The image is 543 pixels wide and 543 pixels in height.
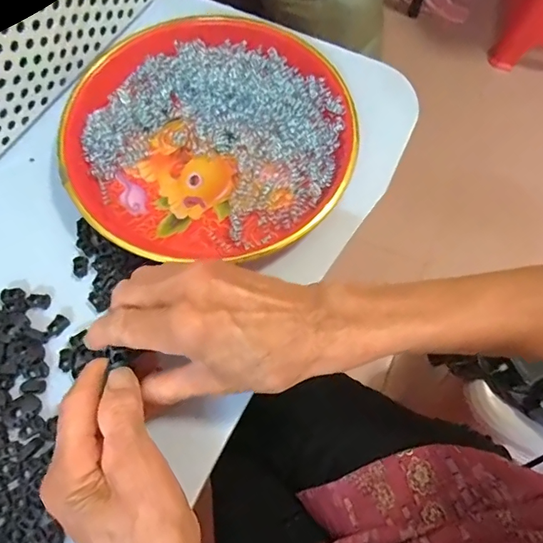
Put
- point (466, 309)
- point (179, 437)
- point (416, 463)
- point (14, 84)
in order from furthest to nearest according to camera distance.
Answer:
point (416, 463), point (14, 84), point (179, 437), point (466, 309)

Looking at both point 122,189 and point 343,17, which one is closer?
point 122,189

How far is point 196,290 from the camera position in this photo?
0.769 ft

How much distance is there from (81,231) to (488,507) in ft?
1.253

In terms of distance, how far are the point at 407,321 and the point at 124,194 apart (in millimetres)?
231

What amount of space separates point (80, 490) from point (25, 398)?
0.342 ft

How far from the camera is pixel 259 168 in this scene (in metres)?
0.362

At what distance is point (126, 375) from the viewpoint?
259mm

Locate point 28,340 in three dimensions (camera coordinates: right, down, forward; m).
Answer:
(-0.165, 0.047, 0.312)

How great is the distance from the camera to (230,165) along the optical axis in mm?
364

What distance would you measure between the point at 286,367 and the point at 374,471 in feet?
0.694

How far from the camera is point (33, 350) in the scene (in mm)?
311

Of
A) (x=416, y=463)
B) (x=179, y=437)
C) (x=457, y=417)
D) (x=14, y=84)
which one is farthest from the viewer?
(x=457, y=417)

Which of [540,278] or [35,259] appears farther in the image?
[35,259]

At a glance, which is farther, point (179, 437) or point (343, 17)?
point (343, 17)

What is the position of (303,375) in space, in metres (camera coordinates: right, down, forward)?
(0.017, 0.055, 0.245)

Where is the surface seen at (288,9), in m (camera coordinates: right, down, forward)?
(0.043, -0.677, 1.194)

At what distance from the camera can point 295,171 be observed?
1.178 feet

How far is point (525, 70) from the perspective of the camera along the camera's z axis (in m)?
1.443

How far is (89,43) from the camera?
38.5 centimetres

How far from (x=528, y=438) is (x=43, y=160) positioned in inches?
28.54

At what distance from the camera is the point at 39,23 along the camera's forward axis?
327mm

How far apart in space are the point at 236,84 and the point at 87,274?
0.187 m
